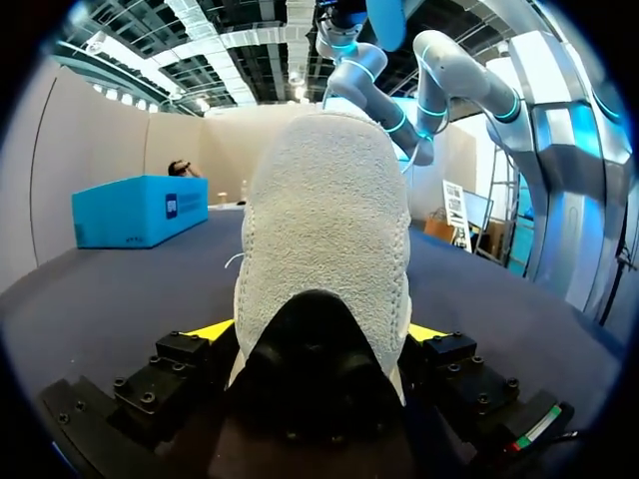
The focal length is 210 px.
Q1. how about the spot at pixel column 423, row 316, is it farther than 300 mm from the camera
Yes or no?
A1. no

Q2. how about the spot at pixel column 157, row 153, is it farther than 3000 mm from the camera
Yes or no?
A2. no

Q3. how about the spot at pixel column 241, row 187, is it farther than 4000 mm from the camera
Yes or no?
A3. no

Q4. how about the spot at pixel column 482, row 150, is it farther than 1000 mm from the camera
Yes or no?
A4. yes

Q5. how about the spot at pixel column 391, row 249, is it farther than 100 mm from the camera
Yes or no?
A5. no

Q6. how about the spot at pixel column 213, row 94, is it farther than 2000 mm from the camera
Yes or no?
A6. yes

